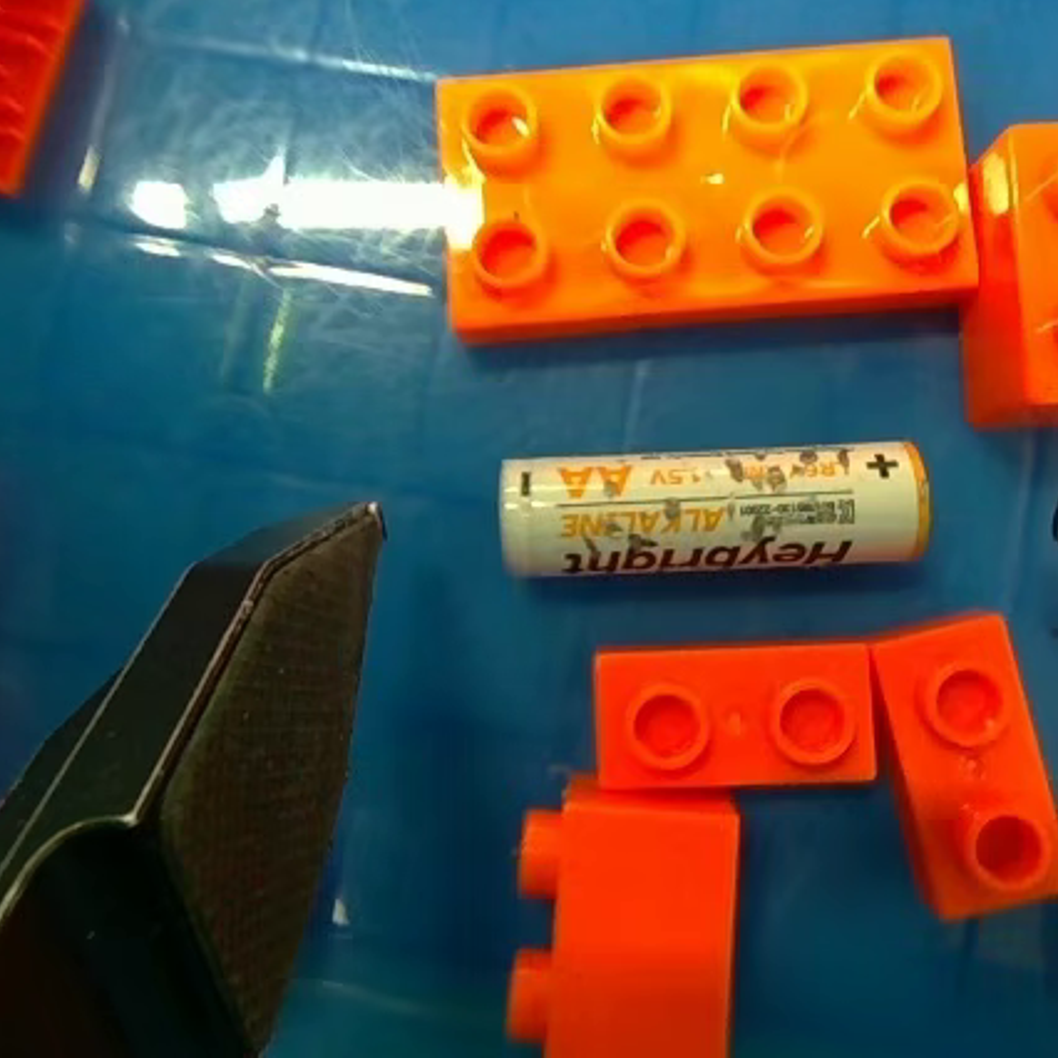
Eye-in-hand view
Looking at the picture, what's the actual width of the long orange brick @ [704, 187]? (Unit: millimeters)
About 31mm
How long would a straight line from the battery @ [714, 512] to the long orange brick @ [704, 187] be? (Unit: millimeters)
About 38mm
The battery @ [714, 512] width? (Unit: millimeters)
About 13mm
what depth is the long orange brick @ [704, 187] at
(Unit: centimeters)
About 11.4cm
